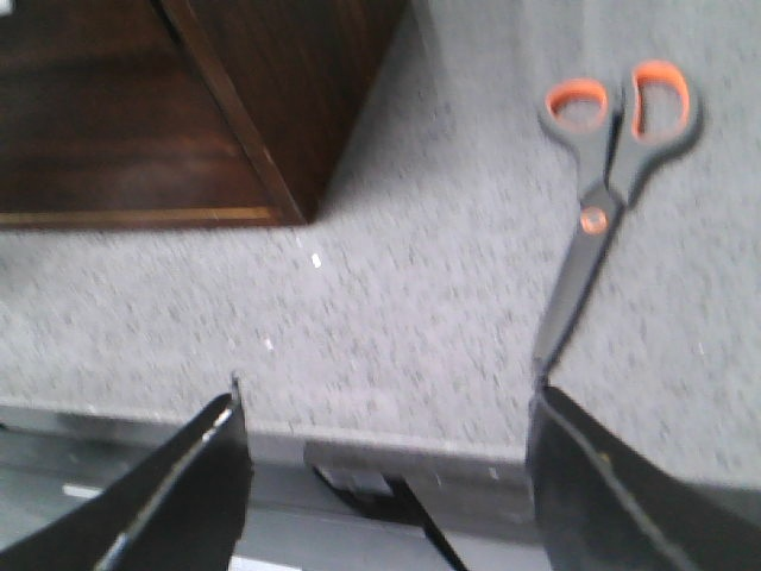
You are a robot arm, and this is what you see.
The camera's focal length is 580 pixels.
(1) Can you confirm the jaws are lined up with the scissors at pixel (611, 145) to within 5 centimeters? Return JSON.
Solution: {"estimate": false}
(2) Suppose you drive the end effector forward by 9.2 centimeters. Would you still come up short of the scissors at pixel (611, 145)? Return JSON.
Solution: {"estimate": true}
